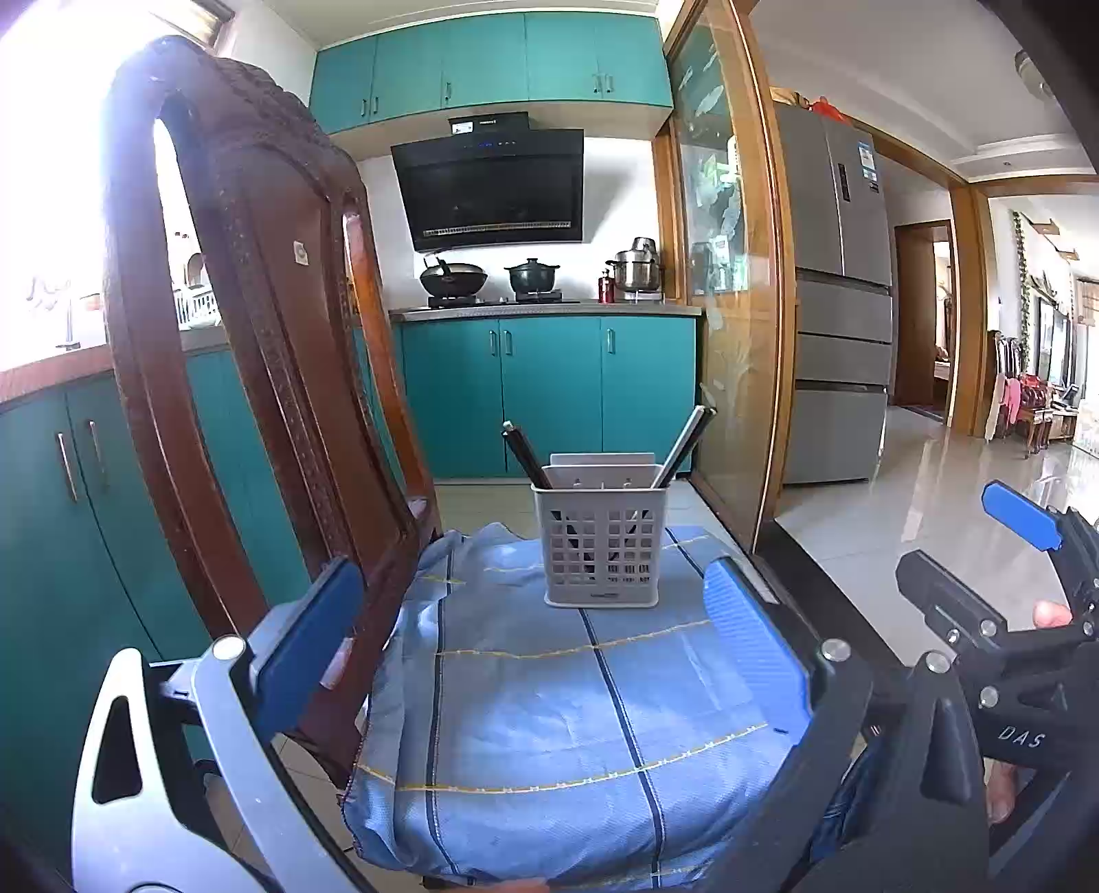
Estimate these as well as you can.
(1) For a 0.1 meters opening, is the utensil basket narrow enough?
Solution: no
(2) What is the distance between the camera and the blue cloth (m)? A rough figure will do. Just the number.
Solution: 0.28
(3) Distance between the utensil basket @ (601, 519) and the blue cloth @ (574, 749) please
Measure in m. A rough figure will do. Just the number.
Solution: 0.23
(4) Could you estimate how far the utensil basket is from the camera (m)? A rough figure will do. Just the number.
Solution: 0.44
